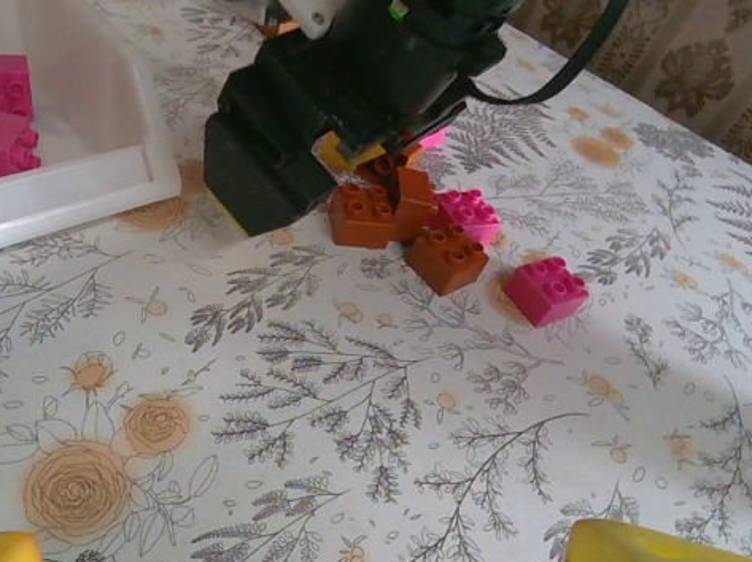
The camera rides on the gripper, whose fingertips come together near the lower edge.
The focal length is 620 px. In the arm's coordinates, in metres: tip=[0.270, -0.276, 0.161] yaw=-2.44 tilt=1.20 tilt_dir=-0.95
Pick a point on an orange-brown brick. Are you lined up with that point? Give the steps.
Orange-brown brick: at (447, 259)
Where the gripper would land, going straight down: below the picture
Gap right in the picture ≈ 0.106 m
Gap up in the picture ≈ 0.219 m
Picture right, in the arm's axes = (cos(yaw), sin(yaw)) = (cos(-2.44), sin(-2.44)) = (-0.764, -0.645)
Picture up, in the arm's axes = (-sin(yaw), cos(yaw)) = (0.645, -0.764)
Move = gap right × picture right + gap up × picture up = 0.106 × (-0.764, -0.645) + 0.219 × (0.645, -0.764) = (0.060, -0.236) m
Goal = tip + move = (0.270, -0.276) + (0.060, -0.236) = (0.330, -0.512) m
Length of the move = √(0.060² + (-0.236)²) = 0.244 m
Lined up (within 0.02 m)? 0.244 ≥ 0.02, so no
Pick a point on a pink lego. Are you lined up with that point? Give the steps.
Pink lego: at (546, 291)
Where the gripper would land, going straight down: below the picture
Gap right in the picture ≈ 0.164 m
Gap up in the picture ≈ 0.207 m
Picture right, in the arm's axes = (cos(yaw), sin(yaw)) = (cos(-2.44), sin(-2.44)) = (-0.764, -0.645)
Picture up, in the arm's axes = (-sin(yaw), cos(yaw)) = (0.645, -0.764)
Move = gap right × picture right + gap up × picture up = 0.164 × (-0.764, -0.645) + 0.207 × (0.645, -0.764) = (0.008, -0.264) m
Goal = tip + move = (0.270, -0.276) + (0.008, -0.264) = (0.278, -0.540) m
Length of the move = √(0.008² + (-0.264)²) = 0.264 m
Lined up (within 0.02 m)? 0.264 ≥ 0.02, so no
